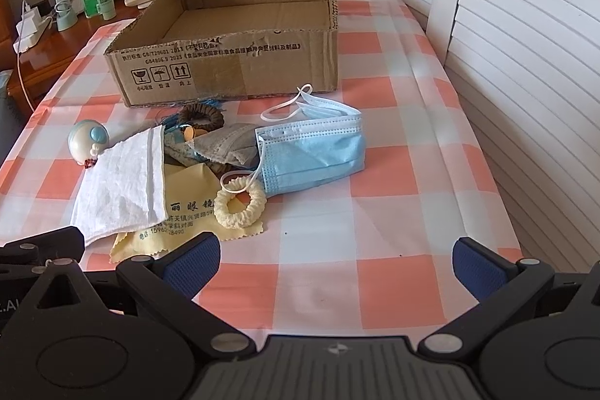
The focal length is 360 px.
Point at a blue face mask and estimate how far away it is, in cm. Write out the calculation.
Pixel: (316, 150)
Endpoints: (258, 146), (361, 126)
Size in the image = sqrt((361 - 258)**2 + (146 - 126)**2) = 105 px
Actual size ~ 8.3 cm
Distance = focal length * actual size / size in the image = 360 * 8.3 / 105 = 28.5 cm
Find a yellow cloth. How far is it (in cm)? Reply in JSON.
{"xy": [192, 188], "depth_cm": 28.1}
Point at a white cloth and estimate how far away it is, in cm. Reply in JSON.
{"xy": [121, 192], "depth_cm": 26.2}
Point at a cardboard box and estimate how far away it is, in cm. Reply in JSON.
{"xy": [237, 34], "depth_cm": 32.5}
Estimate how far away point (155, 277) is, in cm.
7.6
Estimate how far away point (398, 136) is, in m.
0.342
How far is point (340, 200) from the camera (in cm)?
29.2
